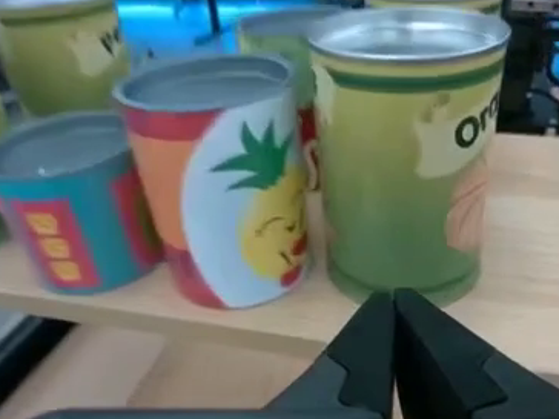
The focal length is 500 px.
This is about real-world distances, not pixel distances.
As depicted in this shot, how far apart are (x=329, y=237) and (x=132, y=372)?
25.8cm

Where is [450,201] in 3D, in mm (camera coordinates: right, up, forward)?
(61, 3, 171)

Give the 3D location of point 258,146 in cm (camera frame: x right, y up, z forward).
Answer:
(-0.7, 2.2, 17.5)

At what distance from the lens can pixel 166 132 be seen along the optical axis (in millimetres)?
170

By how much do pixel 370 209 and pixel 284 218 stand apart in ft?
0.12

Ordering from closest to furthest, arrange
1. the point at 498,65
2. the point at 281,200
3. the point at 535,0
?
the point at 498,65
the point at 281,200
the point at 535,0

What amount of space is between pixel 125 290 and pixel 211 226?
66 millimetres

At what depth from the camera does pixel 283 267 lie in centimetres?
20.5

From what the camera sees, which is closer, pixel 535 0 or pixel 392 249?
pixel 392 249

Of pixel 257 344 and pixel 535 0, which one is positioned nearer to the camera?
pixel 257 344

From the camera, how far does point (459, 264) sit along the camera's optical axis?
18.8 cm

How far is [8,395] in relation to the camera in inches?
15.25

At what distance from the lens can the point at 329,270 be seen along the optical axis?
218 mm

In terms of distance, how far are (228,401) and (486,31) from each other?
302 mm

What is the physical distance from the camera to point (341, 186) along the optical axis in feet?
0.59

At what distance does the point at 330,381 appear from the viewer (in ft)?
0.21

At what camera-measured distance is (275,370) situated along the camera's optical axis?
0.38 meters

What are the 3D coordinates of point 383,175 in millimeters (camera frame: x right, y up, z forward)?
(35, 11, 167)

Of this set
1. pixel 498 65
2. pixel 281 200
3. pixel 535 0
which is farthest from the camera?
pixel 535 0

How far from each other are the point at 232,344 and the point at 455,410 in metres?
0.15

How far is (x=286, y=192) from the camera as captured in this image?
191 millimetres

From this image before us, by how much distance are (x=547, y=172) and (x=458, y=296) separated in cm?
12.8

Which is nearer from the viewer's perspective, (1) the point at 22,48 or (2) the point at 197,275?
(2) the point at 197,275
